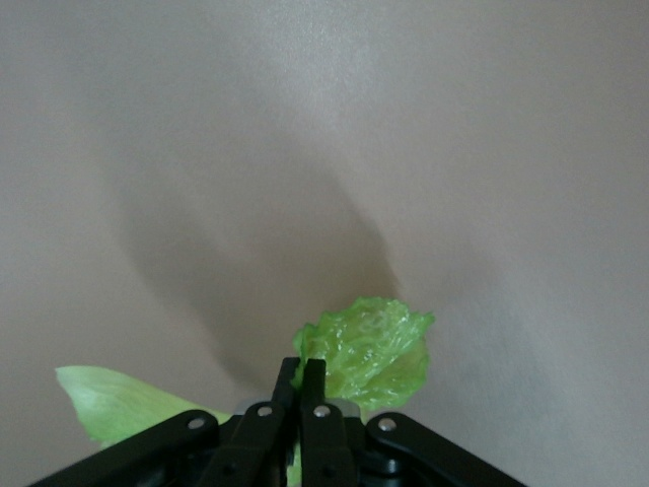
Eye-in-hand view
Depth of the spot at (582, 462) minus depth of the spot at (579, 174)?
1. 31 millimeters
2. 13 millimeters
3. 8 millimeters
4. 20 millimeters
1

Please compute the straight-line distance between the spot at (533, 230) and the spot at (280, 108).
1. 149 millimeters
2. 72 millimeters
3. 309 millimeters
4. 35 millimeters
1

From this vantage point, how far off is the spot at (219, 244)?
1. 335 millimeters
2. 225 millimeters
2

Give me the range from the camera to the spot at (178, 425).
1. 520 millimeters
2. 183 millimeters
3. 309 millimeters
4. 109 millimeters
4

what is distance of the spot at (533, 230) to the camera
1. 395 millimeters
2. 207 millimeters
2

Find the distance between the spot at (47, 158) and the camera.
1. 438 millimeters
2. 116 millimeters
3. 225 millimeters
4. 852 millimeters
3

